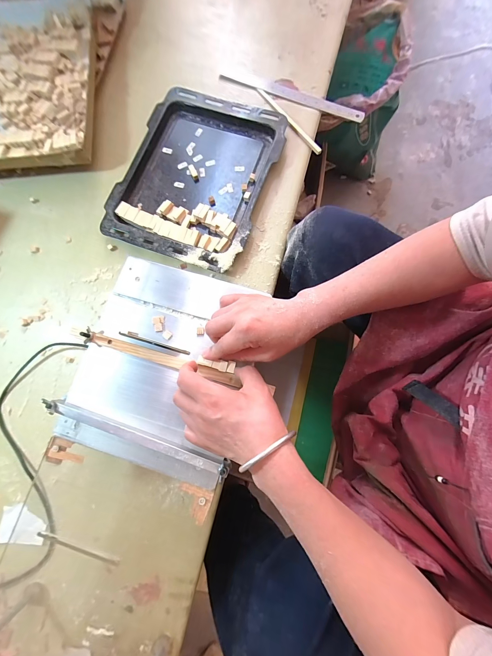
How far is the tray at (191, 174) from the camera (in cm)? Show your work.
Edges: (222, 99), (161, 254)
True span ≈ 32.7 cm
Apparent span = √((222 - 161)² + (254 - 99)²) = 167 px
Focal length ≈ 260 px
Depth = focal length × true span / apparent span = 260 × 32.7 / 167 = 50.9 cm
